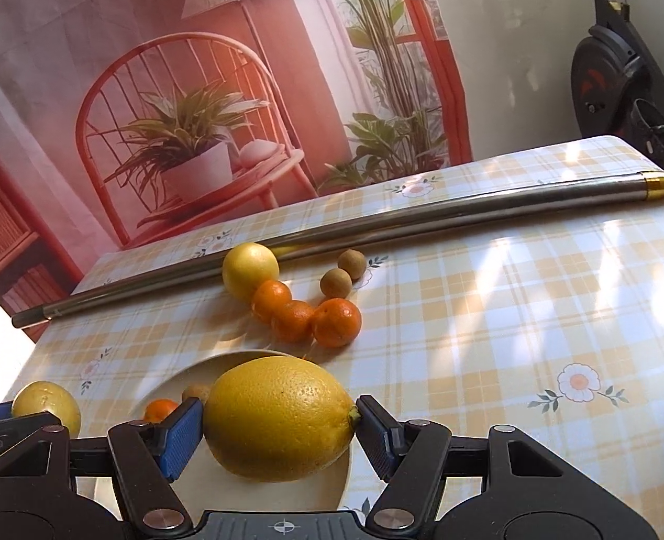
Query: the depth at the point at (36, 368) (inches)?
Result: Approx. 16.8 inches.
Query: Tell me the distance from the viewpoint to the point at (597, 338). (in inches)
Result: Approx. 9.1 inches.
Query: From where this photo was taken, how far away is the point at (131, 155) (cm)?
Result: Approx. 65.2 centimeters.
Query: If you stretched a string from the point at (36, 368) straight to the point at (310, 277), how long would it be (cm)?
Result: Approx. 41.7 centimeters.
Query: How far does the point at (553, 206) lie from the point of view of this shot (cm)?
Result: Approx. 33.9 centimeters.
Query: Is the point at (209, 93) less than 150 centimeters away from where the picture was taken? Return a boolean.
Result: True
